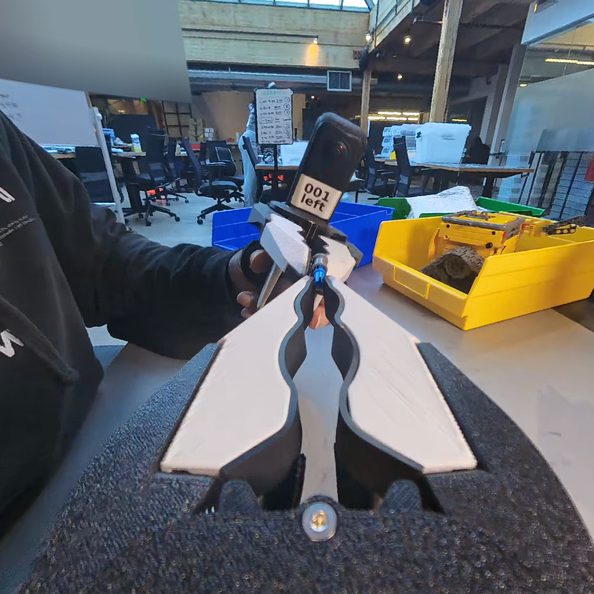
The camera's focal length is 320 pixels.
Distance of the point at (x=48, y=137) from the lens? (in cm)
Estimated at 242.0 cm.
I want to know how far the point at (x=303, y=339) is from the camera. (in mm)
105 mm or so.
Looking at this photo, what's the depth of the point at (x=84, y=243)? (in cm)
36.0 cm.
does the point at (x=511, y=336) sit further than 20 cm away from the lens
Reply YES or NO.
YES
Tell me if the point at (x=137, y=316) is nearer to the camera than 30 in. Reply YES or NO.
YES
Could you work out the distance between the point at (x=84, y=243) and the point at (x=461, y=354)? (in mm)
The distance is about 423 mm.
